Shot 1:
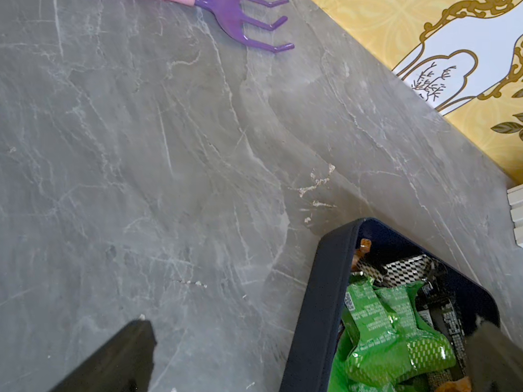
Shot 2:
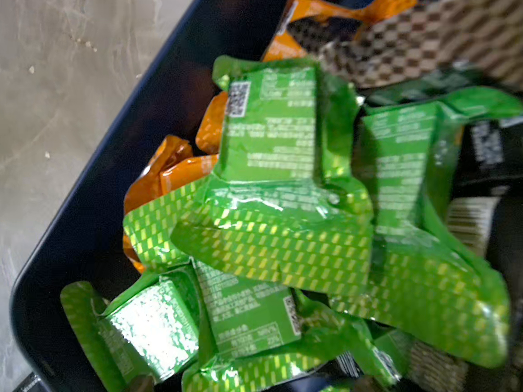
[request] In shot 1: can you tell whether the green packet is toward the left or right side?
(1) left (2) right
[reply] (2)
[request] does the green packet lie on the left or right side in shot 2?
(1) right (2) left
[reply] (1)
